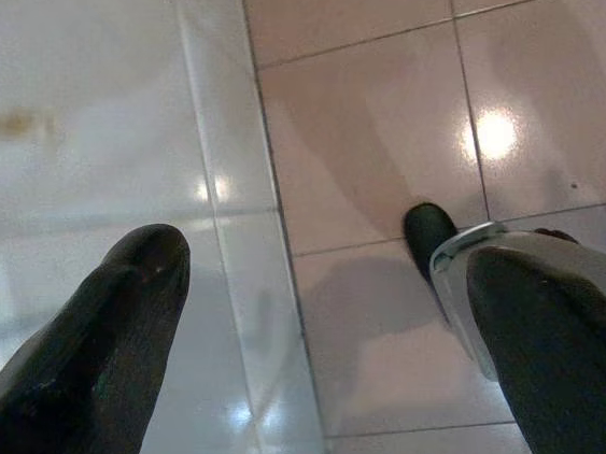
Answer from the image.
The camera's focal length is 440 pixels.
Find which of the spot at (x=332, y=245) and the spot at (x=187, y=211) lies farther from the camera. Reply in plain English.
In this photo, of the spot at (x=332, y=245) and the spot at (x=187, y=211), the more distant one is the spot at (x=332, y=245).
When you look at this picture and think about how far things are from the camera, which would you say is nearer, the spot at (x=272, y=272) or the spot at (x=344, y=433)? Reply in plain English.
Of the spot at (x=272, y=272) and the spot at (x=344, y=433), the one in front from the camera's view is the spot at (x=272, y=272).
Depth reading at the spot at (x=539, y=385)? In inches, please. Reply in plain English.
The range from the camera to the spot at (x=539, y=385) is 3.0 in.
